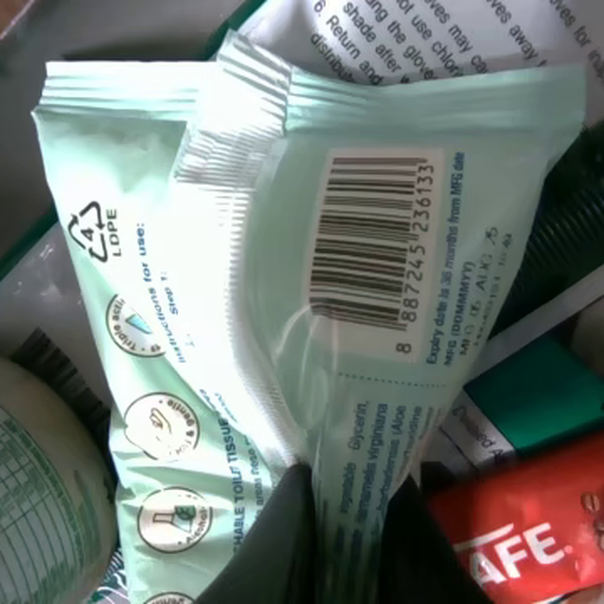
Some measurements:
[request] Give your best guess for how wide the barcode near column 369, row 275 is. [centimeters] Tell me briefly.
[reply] Maybe 2.0 cm.
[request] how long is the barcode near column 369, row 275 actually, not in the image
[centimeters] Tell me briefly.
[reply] Best guess, 2.9 cm.
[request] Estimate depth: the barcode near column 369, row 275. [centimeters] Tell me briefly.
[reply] Close to 9.0 cm.
